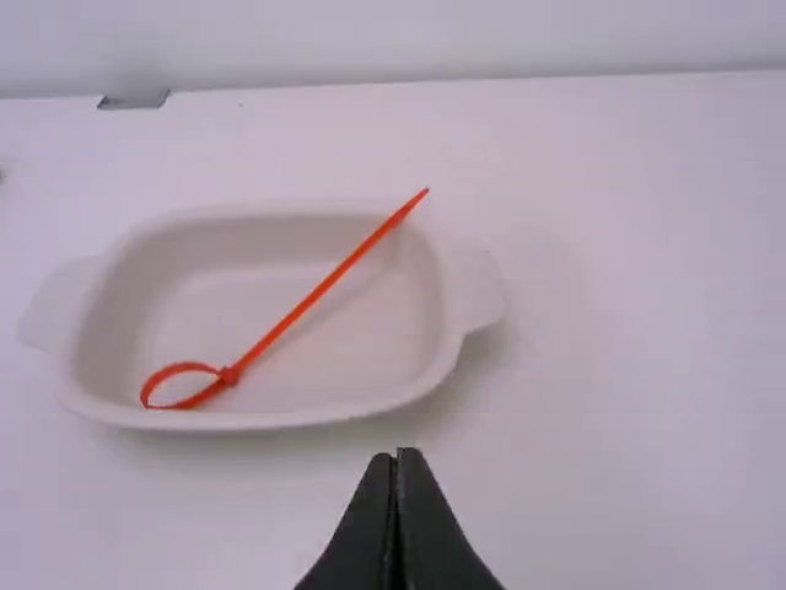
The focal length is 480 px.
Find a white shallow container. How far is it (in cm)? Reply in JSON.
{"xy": [192, 288], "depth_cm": 30.4}
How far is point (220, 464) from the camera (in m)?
0.231
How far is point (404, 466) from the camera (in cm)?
8.3
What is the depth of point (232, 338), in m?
0.279
